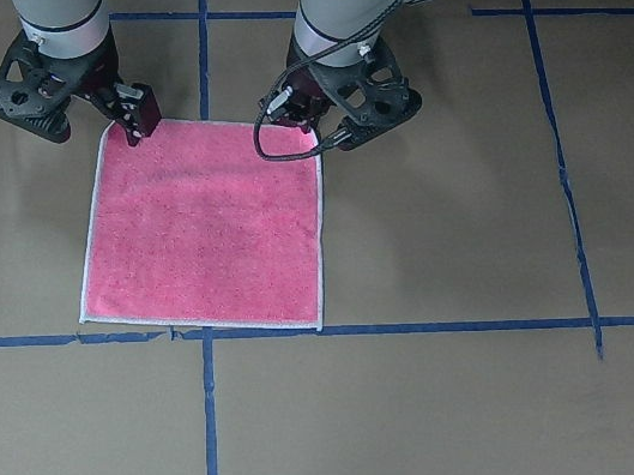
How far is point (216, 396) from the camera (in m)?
0.81
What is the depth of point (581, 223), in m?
0.90
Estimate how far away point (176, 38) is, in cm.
97.7
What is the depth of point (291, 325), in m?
0.84
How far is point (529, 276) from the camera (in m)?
0.88
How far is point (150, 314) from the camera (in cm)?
83.8
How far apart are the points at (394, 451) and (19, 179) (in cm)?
48.0
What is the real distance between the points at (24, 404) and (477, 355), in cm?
44.9
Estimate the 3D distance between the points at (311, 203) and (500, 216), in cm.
20.7
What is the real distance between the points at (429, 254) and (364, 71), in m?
0.24
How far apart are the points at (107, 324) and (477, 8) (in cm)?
58.5
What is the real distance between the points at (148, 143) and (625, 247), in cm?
52.7
